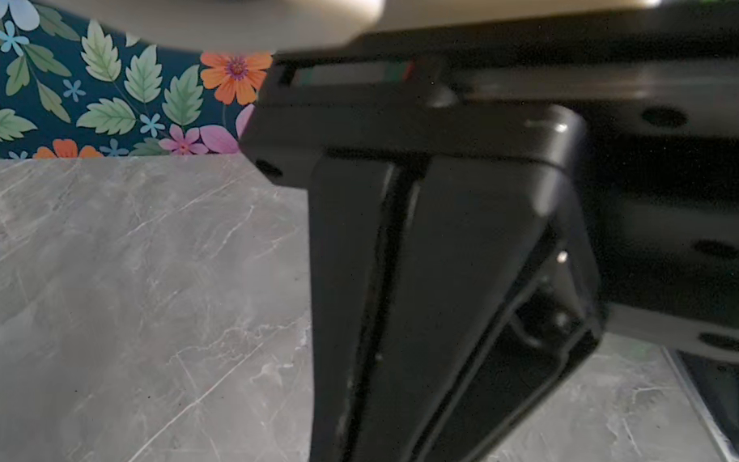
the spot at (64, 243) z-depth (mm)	522
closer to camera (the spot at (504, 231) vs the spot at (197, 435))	spot at (504, 231)
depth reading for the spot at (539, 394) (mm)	123
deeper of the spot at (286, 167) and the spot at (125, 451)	spot at (125, 451)
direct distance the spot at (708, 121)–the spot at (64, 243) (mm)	568
